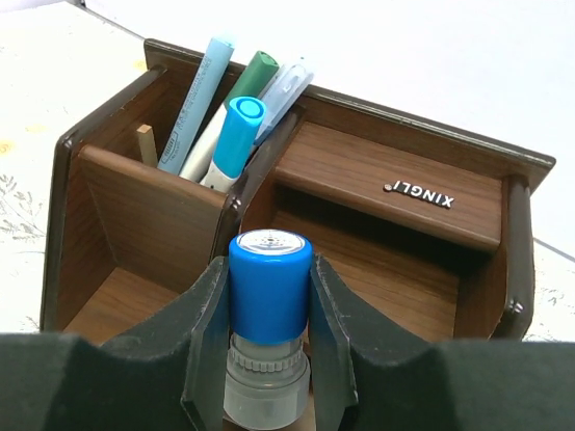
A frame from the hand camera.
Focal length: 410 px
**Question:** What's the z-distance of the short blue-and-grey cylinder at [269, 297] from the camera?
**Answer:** 12.1 cm.

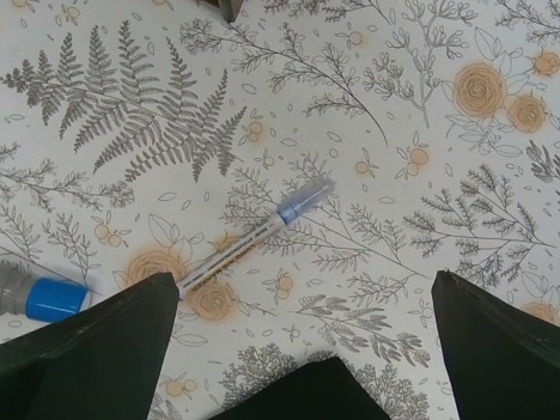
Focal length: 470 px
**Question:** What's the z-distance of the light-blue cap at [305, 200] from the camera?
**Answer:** 32.2 cm.

